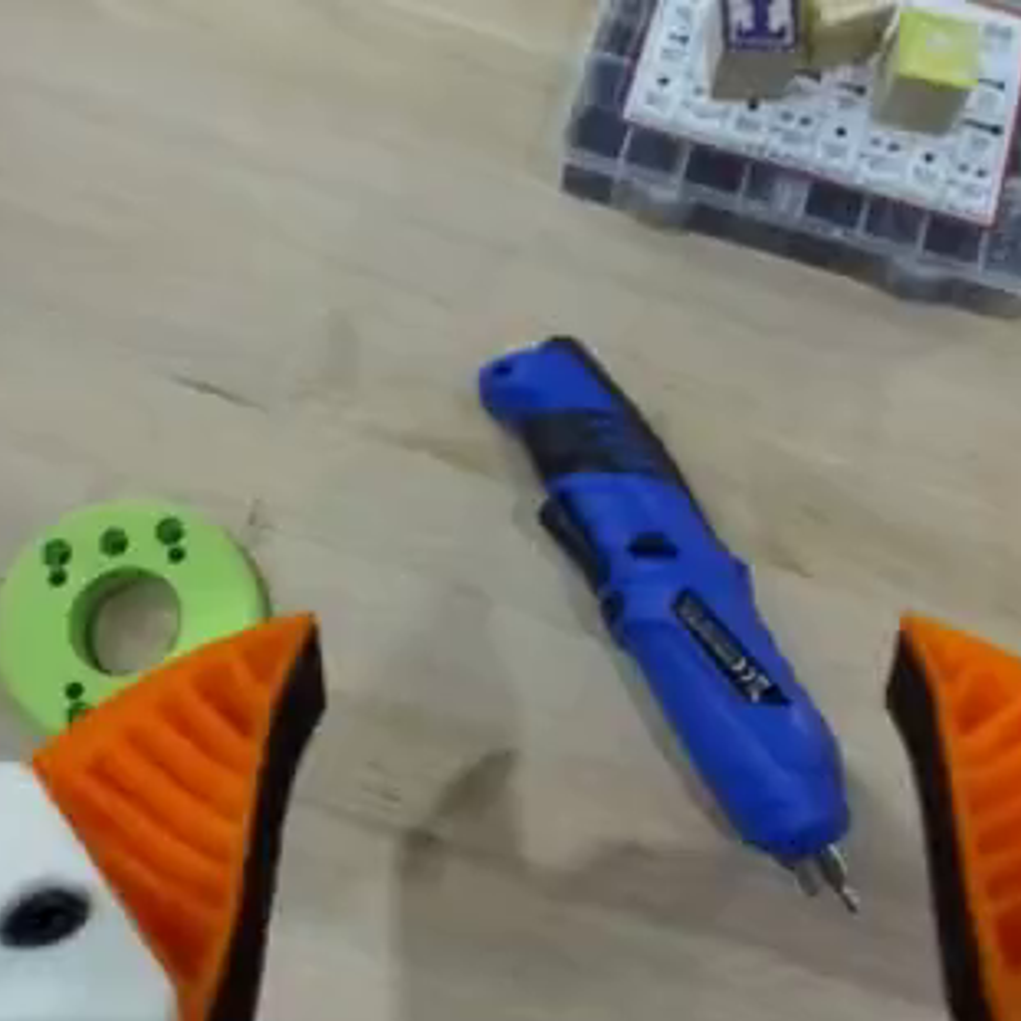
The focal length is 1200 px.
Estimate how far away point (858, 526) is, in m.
0.46
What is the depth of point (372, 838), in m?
0.42
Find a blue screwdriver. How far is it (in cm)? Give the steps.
Pixel: (677, 625)
Edges: (634, 658), (751, 586)
Size in pixels = sqrt((751 - 634)^2 + (658 - 586)^2) = 137 px
Real size ≈ 4.5 cm
Distance = focal length * real size / size in pixels = 1200 * 4.5 / 137 = 39.4 cm
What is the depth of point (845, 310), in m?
0.48
